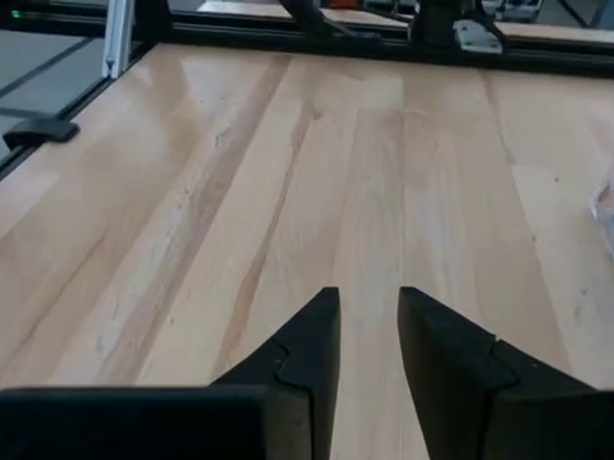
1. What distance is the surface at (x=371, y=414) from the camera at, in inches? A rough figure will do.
8 inches.
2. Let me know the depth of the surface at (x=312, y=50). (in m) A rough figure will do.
0.52 metres.
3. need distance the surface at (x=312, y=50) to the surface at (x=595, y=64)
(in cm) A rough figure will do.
35 centimetres.
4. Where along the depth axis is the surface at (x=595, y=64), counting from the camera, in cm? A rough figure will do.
48 centimetres.
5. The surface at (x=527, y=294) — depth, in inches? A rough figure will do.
10 inches.
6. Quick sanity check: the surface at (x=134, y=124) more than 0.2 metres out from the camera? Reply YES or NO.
YES.
